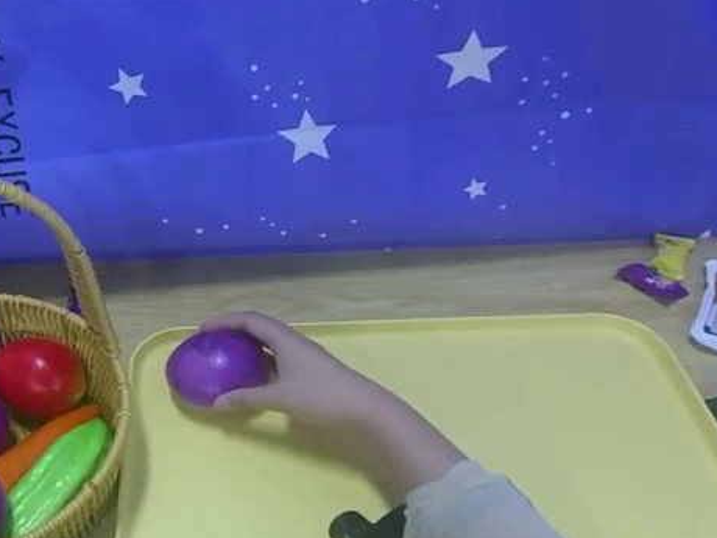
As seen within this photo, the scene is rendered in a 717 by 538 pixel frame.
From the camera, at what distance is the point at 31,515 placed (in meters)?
0.444

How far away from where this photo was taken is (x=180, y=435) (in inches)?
22.38

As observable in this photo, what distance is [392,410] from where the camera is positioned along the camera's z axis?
1.667 ft

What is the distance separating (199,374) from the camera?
0.558 m

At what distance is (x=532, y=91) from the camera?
664 millimetres

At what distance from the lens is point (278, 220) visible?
26.47 inches

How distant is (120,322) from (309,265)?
20.8 centimetres

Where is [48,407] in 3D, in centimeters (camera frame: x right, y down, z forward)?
(-22.9, 11.6, 53.6)

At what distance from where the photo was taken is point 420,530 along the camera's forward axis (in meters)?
0.459

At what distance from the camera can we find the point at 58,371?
1.789ft

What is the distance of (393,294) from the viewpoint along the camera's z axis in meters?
0.732

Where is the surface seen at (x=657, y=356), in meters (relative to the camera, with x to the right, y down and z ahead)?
(0.230, 0.079, 0.680)

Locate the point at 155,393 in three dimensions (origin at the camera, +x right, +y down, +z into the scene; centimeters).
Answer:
(-16.0, 11.1, 59.0)

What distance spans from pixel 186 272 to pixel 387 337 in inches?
8.25
